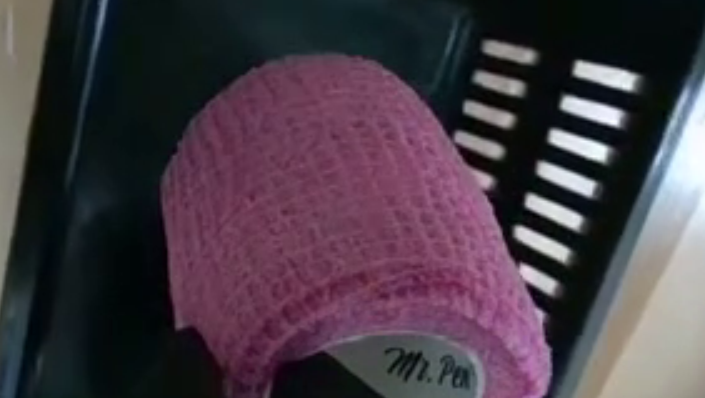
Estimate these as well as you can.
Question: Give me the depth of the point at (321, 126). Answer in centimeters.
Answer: 11.4 cm

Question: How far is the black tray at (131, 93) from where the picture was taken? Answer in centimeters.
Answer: 16.8 cm

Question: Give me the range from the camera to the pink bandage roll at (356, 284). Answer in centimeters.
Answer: 9.6 cm

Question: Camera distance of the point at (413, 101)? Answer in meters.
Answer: 0.126 m

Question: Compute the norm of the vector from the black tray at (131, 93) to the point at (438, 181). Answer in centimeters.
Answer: 8.3 cm

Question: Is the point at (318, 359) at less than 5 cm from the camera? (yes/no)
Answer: No

